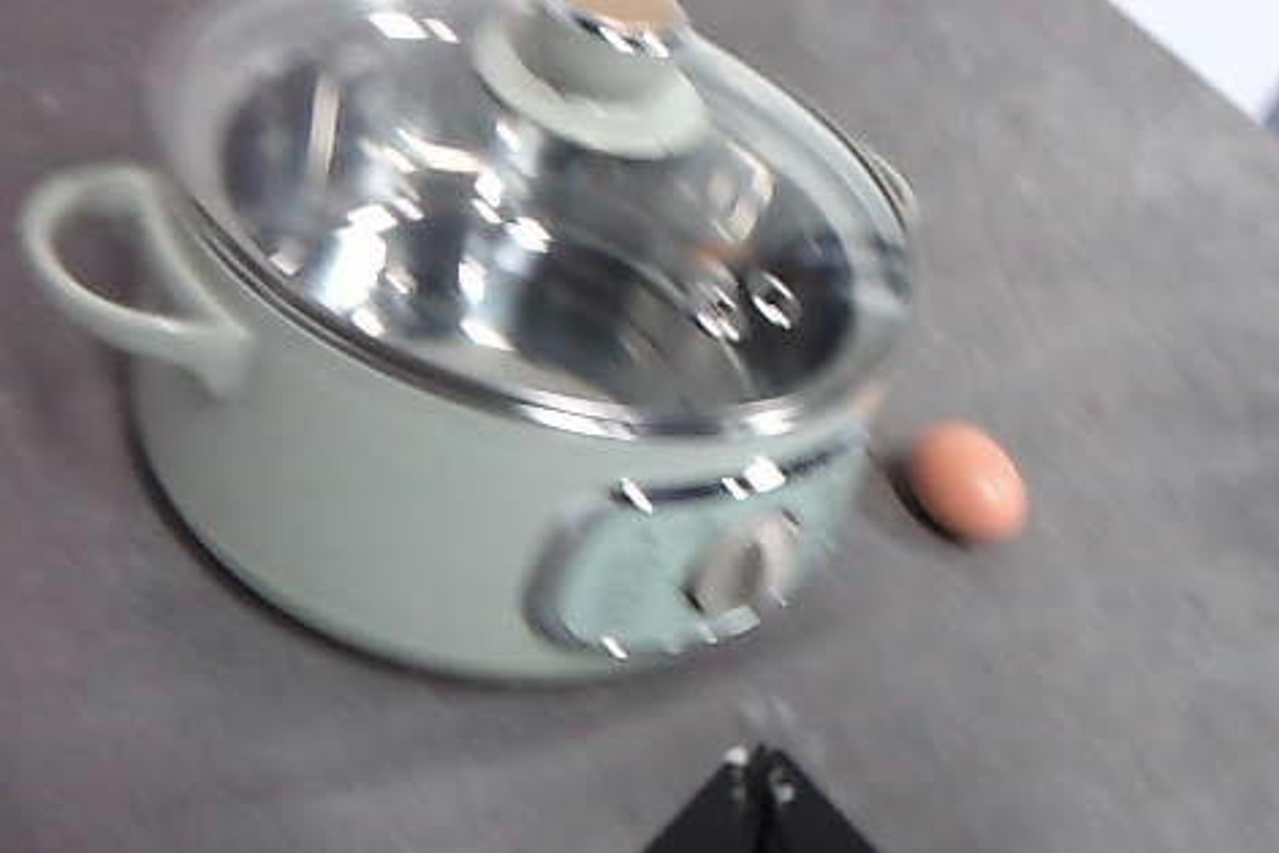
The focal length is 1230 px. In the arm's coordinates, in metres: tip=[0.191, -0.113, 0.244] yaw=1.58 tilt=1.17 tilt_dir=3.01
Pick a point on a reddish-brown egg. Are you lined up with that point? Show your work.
Reddish-brown egg: at (965, 476)
Where the gripper would land, going straight down: below the picture
Gap right in the picture ≈ 0.165 m
Gap up in the picture ≈ 0.331 m
Picture right, in the arm's axes = (cos(yaw), sin(yaw)) = (cos(1.58), sin(1.58)) = (-0.009, 1.000)
Picture up, in the arm's axes = (-sin(yaw), cos(yaw)) = (-1.000, -0.009)
Move = gap right · picture right + gap up · picture up = 0.165 · (-0.009, 1.000) + 0.331 · (-1.000, -0.009) = (-0.332, 0.162) m
New position = tip + move = (0.191, -0.113) + (-0.332, 0.162) = (-0.141, 0.049) m
Distance to move = √((-0.332)² + 0.162²) = 0.369 m
Lined up (within 0.02 m)? 0.369 ≥ 0.02, so no
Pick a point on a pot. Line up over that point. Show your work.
Pot: at (422, 427)
Where the gripper would land, going straight down: below the picture
Gap right in the picture ≈ -0.053 m
Gap up in the picture ≈ 0.170 m
Picture right, in the arm's axes = (cos(yaw), sin(yaw)) = (cos(1.58), sin(1.58)) = (-0.009, 1.000)
Picture up, in the arm's axes = (-sin(yaw), cos(yaw)) = (-1.000, -0.009)
Move = gap right · picture right + gap up · picture up = -0.053 · (-0.009, 1.000) + 0.170 · (-1.000, -0.009) = (-0.170, -0.055) m
New position = tip + move = (0.191, -0.113) + (-0.170, -0.055) = (0.021, -0.168) m
Distance to move = √((-0.170)² + (-0.055)²) = 0.179 m
Lined up before moving (within 0.02 m)? 0.179 ≥ 0.02, so no
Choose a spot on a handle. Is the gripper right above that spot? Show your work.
Handle: at (199, 340)
Where the gripper would land, going straight down: below the picture
Gap right in the picture ≈ -0.111 m
Gap up in the picture ≈ 0.186 m
Picture right, in the arm's axes = (cos(yaw), sin(yaw)) = (cos(1.58), sin(1.58)) = (-0.009, 1.000)
Picture up, in the arm's axes = (-sin(yaw), cos(yaw)) = (-1.000, -0.009)
Move = gap right · picture right + gap up · picture up = -0.111 · (-0.009, 1.000) + 0.186 · (-1.000, -0.009) = (-0.185, -0.113) m
New position = tip + move = (0.191, -0.113) + (-0.185, -0.113) = (0.006, -0.226) m
Distance to move = √((-0.185)² + (-0.113)²) = 0.217 m
Lined up (within 0.02 m)? 0.217 ≥ 0.02, so no
